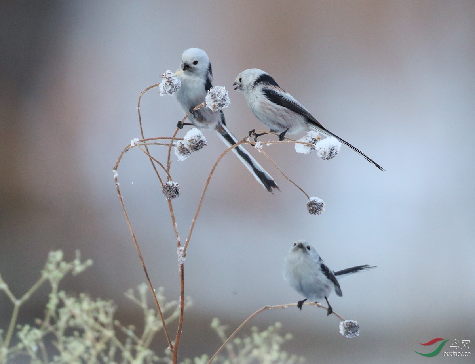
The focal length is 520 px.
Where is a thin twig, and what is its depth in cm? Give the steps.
Position in the image: (139, 253)
Edge pixels: (121, 154), (171, 349)
Size in pixels = √((171 − 121)² + (349 − 154)²) = 201 px
True size ≈ 14.8 cm
Depth = focal length × true size / size in pixels = 520 × 14.8 / 201 = 38.3 cm
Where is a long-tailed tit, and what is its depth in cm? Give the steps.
Position in the image: (280, 106)
Edge pixels: (237, 78), (384, 169)
Size in pixels = √((384 − 237)² + (169 − 78)²) = 173 px
True size ≈ 13.8 cm
Depth = focal length × true size / size in pixels = 520 × 13.8 / 173 = 41.5 cm
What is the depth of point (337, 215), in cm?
55.2
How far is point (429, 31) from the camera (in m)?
0.574
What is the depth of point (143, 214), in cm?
60.1
